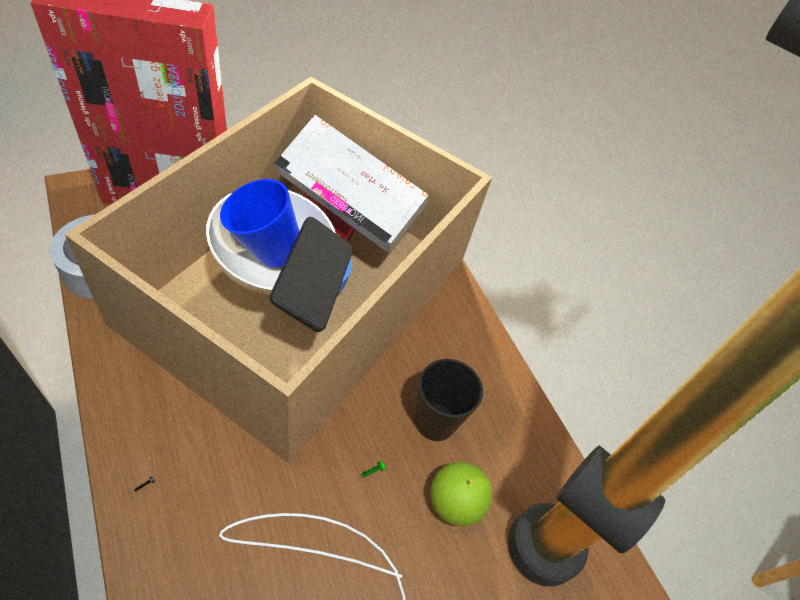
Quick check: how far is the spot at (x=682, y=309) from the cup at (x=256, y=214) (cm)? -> 154.8 cm
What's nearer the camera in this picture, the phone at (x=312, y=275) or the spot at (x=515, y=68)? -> the phone at (x=312, y=275)
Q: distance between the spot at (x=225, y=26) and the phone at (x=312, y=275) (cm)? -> 213.0 cm
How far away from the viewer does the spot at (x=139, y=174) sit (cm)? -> 81.4 cm
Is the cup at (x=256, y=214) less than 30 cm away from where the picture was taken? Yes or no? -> no
